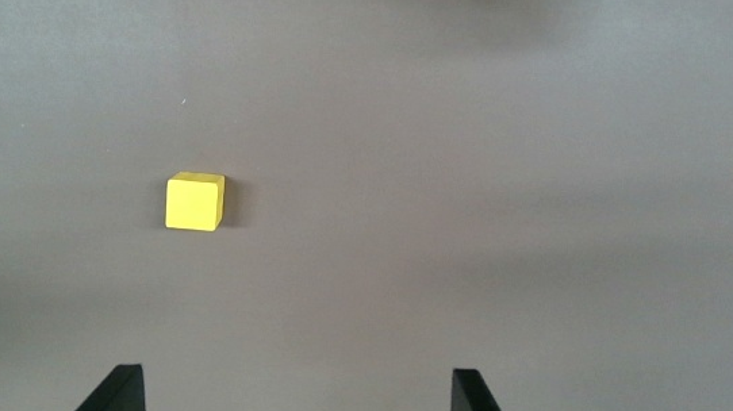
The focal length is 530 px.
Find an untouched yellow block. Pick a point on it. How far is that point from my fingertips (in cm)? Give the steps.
Where the fingertips would meet: at (302, 381), depth ≈ 16.4 cm
Untouched yellow block: at (194, 195), depth ≈ 52.1 cm
Forward = object depth - fingertip depth = 52.1 - 16.4 = 35.7 cm
Right of the fingertips ≈ -13.2 cm
Down from the fingertips ≈ -5.6 cm
Total distance = sqrt(forward^2 + right^2 + down^2) = sqrt(35.7^2 + (-13.2)^2 + (-5.6)^2) = 38.5 cm
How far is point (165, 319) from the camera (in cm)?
59.9
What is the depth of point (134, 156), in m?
0.559
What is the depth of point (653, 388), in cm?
63.0
